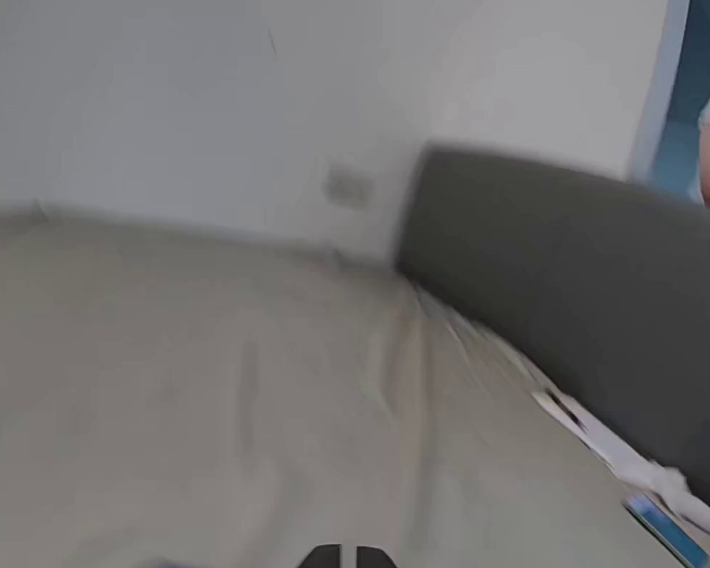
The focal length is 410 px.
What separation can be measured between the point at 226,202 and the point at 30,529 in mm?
1230

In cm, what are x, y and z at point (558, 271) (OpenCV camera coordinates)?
(48.0, -4.5, 90.9)

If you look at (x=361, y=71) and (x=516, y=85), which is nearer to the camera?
(x=516, y=85)

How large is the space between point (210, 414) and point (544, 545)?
1.455 feet

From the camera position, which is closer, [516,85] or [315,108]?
[516,85]

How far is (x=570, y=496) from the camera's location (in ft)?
1.662

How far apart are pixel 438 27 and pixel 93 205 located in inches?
53.83

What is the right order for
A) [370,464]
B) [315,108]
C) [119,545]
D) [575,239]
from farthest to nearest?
1. [315,108]
2. [575,239]
3. [370,464]
4. [119,545]

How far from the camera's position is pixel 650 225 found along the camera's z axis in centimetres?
71.1

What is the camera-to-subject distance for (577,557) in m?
0.377

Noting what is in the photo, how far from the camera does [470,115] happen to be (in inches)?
55.70

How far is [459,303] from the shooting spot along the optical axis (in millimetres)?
1212

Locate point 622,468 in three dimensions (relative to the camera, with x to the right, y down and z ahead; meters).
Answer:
(0.517, 0.327, 0.621)

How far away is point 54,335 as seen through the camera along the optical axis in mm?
507

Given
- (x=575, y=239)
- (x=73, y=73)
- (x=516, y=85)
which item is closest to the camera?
(x=575, y=239)

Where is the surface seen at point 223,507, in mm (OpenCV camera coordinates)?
(-125, 204, 331)

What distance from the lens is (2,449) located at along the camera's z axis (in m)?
0.285

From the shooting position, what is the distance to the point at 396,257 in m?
1.573

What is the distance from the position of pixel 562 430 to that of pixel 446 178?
2.996 ft

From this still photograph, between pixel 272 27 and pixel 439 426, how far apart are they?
1.294 meters

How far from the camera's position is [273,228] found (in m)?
1.447

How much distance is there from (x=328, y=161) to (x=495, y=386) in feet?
3.183

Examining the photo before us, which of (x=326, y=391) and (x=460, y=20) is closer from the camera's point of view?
(x=326, y=391)
